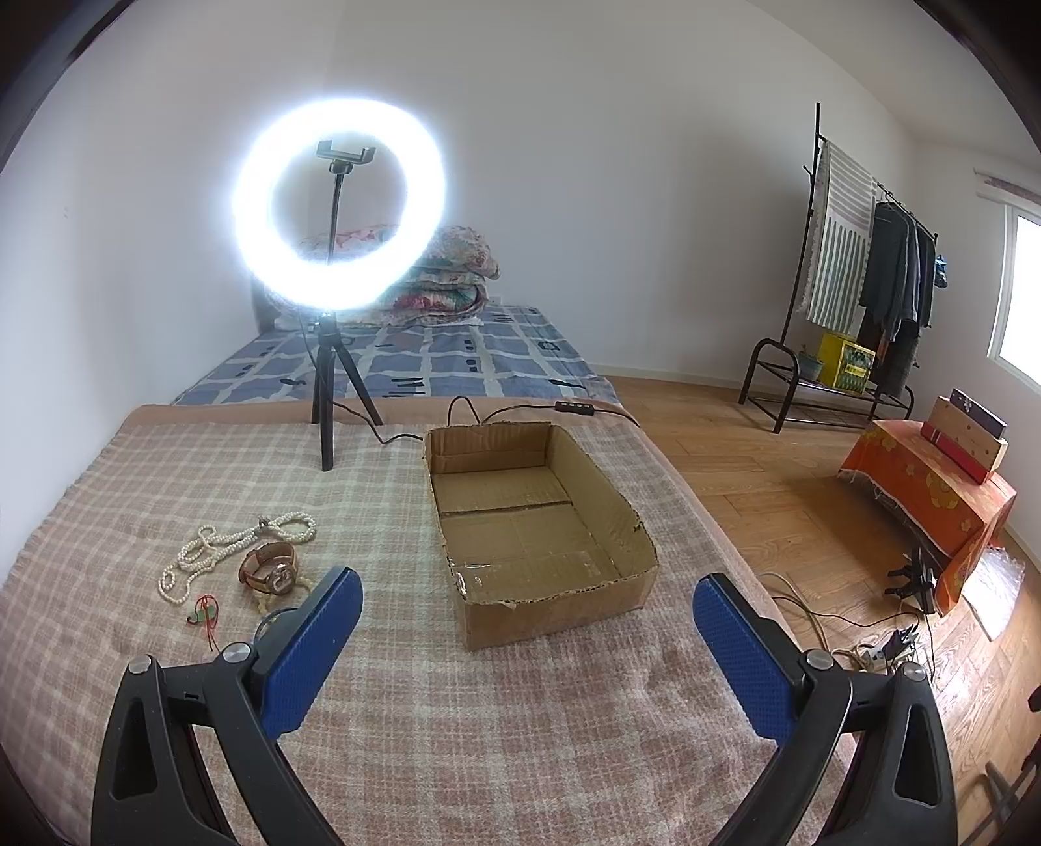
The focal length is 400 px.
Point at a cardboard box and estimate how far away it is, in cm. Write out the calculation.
Location: (547, 550)
Edge pixels: (442, 541), (630, 505)
Apparent size = sqrt((630 - 442)^2 + (541 - 505)^2) = 191 px
Real size: about 18.9 cm
Distance from the camera = focal length * real size / apparent size = 400 * 18.9 / 191 = 39.6 cm
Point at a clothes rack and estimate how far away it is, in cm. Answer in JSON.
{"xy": [793, 377], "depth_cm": 147.0}
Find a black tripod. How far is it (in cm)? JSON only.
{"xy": [341, 163], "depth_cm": 33.2}
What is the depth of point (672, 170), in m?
1.410
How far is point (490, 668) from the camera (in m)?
0.277
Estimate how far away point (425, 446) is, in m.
0.431
